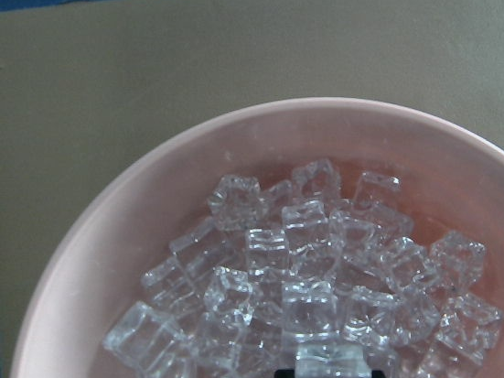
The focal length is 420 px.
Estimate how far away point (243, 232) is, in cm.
19.2
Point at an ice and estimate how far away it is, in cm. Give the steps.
Location: (324, 364)
Edges: (295, 365), (367, 365)
Size in the image = 367 − 295 = 72 px
Real size ≈ 2.5 cm
Depth = focal length × real size ÷ size in the image = 420 × 2.5 ÷ 72 = 14.6 cm
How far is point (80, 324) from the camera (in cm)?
15.9
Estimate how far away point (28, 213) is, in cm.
23.9
